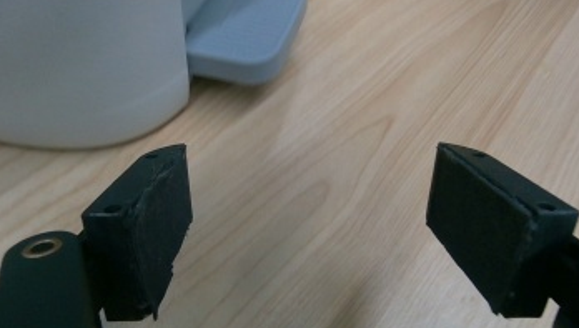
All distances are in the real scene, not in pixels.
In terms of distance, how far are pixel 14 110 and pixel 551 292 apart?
0.528ft

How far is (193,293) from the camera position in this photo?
116mm

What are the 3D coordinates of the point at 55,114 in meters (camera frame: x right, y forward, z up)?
(-0.081, 0.124, 0.017)

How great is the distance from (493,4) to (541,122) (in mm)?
103

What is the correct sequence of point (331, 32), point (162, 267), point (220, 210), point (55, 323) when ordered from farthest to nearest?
point (331, 32) → point (220, 210) → point (162, 267) → point (55, 323)

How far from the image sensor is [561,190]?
0.156 meters

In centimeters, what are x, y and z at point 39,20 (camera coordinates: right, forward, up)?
(-6.9, 10.0, 3.9)

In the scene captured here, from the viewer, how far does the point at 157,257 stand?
7.9 centimetres

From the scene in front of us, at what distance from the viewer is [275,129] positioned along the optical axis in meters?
0.160

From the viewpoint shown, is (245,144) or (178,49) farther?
(245,144)

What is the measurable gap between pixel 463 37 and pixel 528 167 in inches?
3.63

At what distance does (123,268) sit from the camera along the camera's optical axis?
0.233ft

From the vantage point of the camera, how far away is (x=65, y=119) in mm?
126

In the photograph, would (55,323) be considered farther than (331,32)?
No

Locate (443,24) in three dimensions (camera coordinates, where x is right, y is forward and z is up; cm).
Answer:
(9.2, 22.0, 8.4)

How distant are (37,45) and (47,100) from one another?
0.021 metres

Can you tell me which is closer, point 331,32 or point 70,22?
point 70,22

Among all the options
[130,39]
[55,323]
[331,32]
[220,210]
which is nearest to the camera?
[55,323]

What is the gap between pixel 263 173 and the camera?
0.479 feet

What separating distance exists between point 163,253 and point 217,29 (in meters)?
0.098

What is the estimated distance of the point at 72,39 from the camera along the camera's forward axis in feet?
0.348

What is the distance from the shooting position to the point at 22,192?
0.131m

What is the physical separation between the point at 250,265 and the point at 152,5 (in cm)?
8.9
